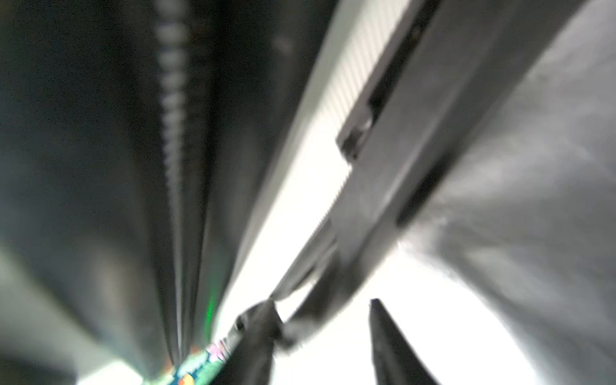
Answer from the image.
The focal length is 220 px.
1. What distance separates point x=362, y=341 from the camera, in cm?
About 15.3 cm.
2. Does point x=436, y=318 appear closer to the camera than point x=547, y=110 in this picture? Reply YES or NO.
NO.
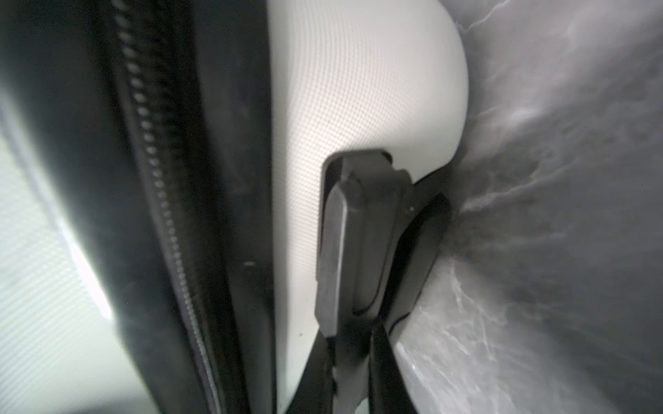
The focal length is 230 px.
3. What distance separates point x=258, y=234 from the camera, in cm?
About 6.2 cm.
4. Does point x=498, y=264 appear closer to the camera than point x=268, y=263 in this picture? Reply YES or NO.
NO.
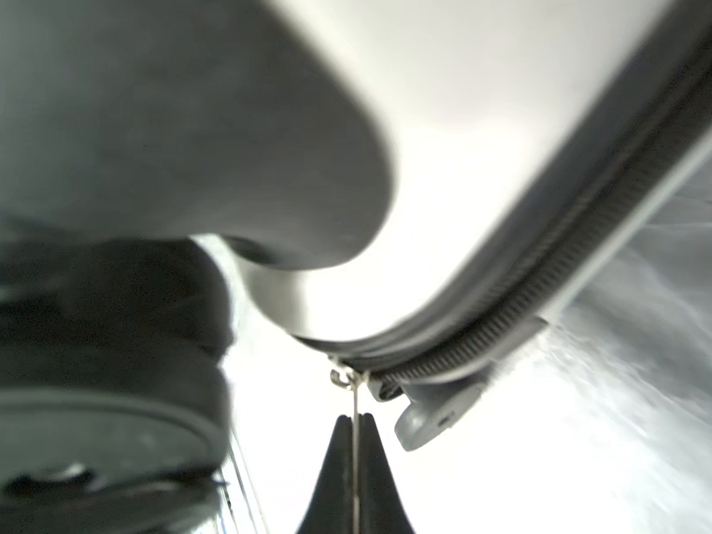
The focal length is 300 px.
5. What distance separates point x=644, y=268 from the camera, in cm?
About 15.0 cm.
6. Does point x=647, y=412 appear closer to the camera than point x=493, y=420 in this picture? Reply YES or NO.
YES.
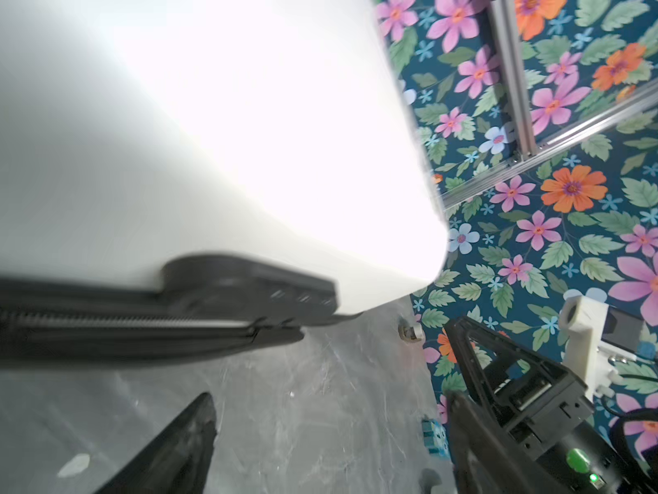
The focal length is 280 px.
7. What distance separates point x=64, y=162 from the camera, in cm?
About 6.3 cm.
8. Does point x=210, y=52 appear closer to the camera than point x=644, y=115 in this picture? Reply YES or NO.
YES.
